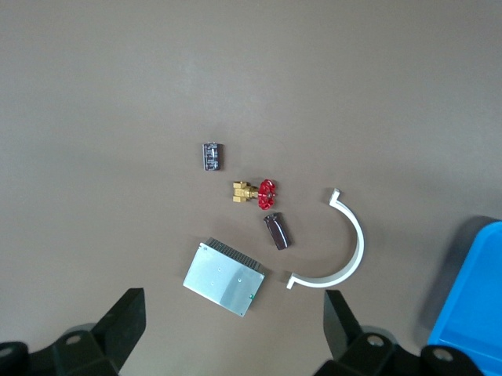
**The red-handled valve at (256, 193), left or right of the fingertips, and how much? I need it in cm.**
1.4 cm to the right

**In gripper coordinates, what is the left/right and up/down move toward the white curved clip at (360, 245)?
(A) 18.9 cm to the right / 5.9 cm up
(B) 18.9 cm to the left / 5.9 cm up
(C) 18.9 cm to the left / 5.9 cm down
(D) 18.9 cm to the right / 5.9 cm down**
(D) 18.9 cm to the right / 5.9 cm down

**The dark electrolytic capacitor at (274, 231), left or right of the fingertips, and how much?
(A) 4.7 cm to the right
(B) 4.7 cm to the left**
(A) 4.7 cm to the right

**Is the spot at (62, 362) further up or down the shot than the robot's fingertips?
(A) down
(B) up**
(A) down

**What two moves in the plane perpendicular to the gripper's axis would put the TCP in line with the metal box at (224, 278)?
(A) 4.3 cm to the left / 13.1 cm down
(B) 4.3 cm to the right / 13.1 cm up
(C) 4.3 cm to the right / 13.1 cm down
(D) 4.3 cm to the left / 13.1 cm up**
(A) 4.3 cm to the left / 13.1 cm down

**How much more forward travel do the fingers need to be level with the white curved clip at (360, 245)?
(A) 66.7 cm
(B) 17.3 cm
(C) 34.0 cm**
(C) 34.0 cm

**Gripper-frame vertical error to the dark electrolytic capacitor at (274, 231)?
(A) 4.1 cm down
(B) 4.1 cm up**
(A) 4.1 cm down

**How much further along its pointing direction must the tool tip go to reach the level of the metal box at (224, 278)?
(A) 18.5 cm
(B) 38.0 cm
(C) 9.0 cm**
(B) 38.0 cm

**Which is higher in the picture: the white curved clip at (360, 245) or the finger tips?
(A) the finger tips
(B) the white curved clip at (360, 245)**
(B) the white curved clip at (360, 245)

